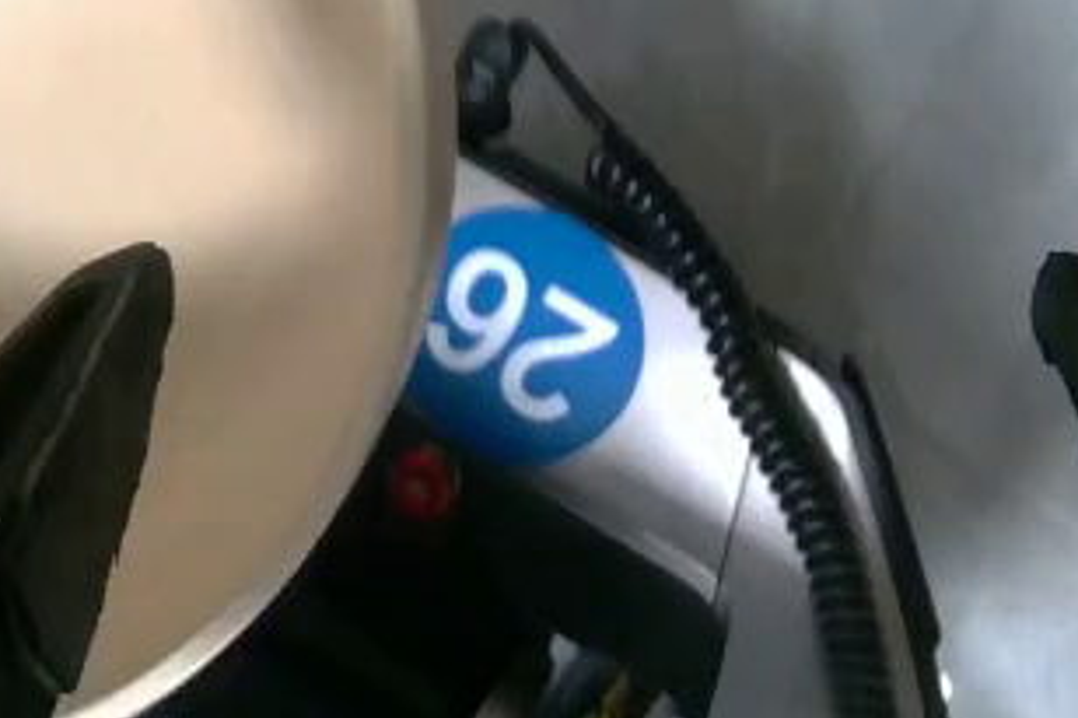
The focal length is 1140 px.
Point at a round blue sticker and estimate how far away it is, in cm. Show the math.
Location: (526, 362)
Opposite edges: (499, 461), (570, 219)
Apparent size = √((570 − 499)² + (461 − 219)²) = 252 px
Physical size ≈ 10.9 cm
Depth = focal length × physical size ÷ apparent size = 1140 × 10.9 ÷ 252 = 49.3 cm
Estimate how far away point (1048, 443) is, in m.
0.644
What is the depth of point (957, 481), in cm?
66.3
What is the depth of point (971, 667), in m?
0.685
